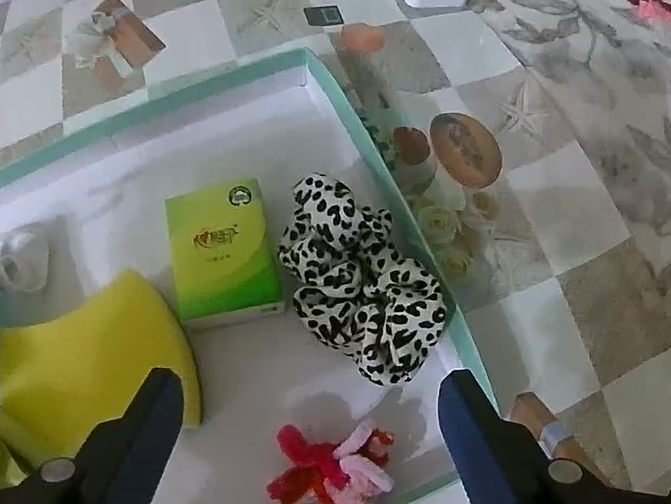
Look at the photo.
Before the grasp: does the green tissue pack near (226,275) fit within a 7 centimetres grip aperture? Yes
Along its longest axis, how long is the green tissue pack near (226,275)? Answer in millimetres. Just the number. 66
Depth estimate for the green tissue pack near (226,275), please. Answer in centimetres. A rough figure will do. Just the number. 21
